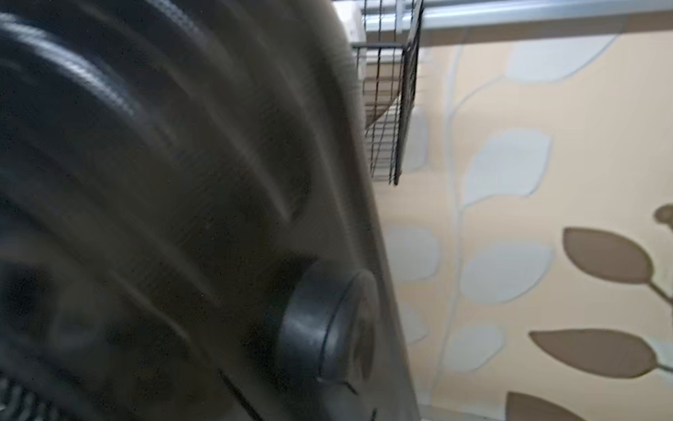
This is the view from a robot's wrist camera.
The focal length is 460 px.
point (448, 188) camera range: 52.1 centimetres
depth at point (620, 312): 53.5 centimetres
distant one of point (556, 386), point (530, 16): point (556, 386)
